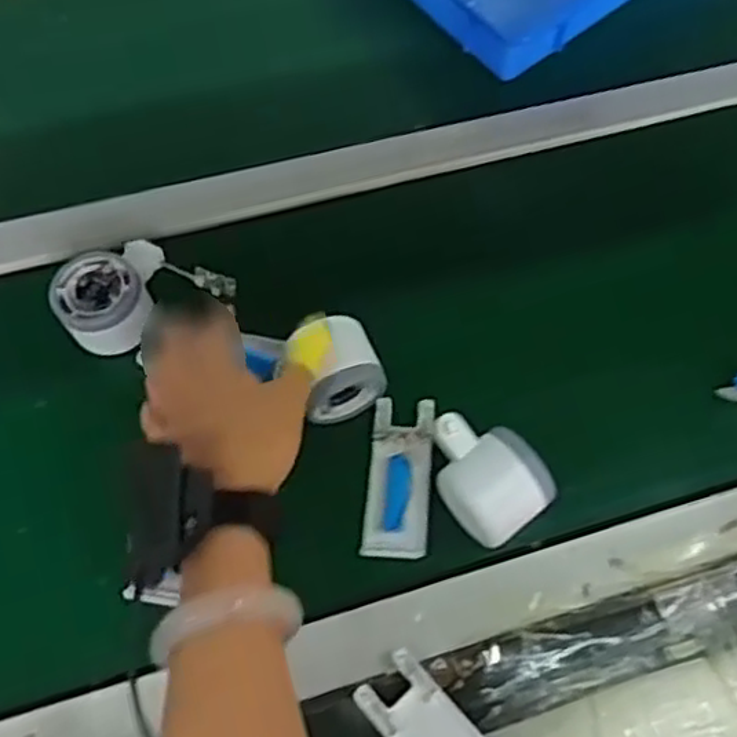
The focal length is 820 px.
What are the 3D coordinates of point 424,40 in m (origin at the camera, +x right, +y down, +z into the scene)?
(0.057, -0.336, 0.812)

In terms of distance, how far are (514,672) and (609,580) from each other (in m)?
0.082

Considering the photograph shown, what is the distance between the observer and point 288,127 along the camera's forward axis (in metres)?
0.862

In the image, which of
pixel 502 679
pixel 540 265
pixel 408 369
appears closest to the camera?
pixel 502 679

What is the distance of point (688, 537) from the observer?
52.4 centimetres

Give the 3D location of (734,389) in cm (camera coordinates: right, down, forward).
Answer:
(25.1, 1.4, 54.7)

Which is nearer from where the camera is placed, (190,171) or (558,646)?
(558,646)

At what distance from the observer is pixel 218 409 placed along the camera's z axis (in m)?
0.479

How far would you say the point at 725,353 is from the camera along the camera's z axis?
635mm

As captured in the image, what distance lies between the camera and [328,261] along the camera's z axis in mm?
850

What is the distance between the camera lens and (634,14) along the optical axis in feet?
2.728

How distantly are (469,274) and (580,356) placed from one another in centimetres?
13.6

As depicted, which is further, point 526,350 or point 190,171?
point 190,171

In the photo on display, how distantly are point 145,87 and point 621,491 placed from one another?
1.994 ft

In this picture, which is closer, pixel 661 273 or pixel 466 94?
pixel 661 273

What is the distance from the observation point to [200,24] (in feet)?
2.689

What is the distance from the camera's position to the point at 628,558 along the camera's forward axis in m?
0.529

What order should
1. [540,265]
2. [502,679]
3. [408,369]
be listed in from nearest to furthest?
[502,679]
[540,265]
[408,369]

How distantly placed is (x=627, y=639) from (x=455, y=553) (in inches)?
4.65

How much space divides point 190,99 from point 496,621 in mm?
601

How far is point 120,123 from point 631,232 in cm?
51.8

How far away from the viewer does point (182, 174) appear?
2.851ft

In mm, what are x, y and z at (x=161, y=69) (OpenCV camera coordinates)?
(-208, -303, 828)
